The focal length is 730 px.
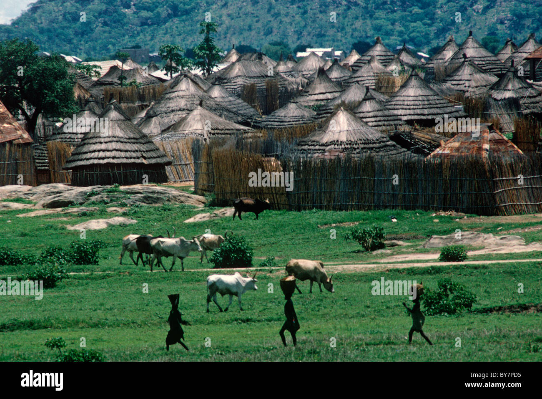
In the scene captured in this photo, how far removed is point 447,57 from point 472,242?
182 ft

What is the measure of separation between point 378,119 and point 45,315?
24.7 m

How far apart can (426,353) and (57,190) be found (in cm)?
2190

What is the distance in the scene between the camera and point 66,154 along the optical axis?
32.4 meters

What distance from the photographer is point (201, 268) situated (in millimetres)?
17094

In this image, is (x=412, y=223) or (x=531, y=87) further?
(x=531, y=87)

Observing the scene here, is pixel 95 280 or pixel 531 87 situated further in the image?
pixel 531 87

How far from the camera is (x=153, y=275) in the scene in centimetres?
1580

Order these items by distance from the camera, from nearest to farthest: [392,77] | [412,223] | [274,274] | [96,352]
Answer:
[96,352] → [274,274] → [412,223] → [392,77]

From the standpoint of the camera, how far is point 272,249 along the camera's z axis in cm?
1967

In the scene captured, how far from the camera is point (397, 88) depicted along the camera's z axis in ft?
169

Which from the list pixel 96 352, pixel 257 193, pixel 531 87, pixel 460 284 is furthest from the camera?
pixel 531 87

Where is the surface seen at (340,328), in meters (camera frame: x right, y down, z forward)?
(1.08, 2.02, 11.44)

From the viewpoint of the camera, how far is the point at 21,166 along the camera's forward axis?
31.2 meters

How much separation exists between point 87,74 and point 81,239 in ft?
198

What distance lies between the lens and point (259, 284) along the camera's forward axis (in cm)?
1482

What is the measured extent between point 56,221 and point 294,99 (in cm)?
2758

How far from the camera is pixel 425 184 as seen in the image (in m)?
22.7

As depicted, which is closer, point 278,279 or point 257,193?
point 278,279

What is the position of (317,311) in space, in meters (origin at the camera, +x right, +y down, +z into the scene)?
(0.80, 1.93, 12.61)

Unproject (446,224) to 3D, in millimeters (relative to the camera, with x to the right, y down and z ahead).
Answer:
(5029, 712, 20938)

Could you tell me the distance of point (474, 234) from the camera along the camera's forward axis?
1883 cm

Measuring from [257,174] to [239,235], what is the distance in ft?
14.4
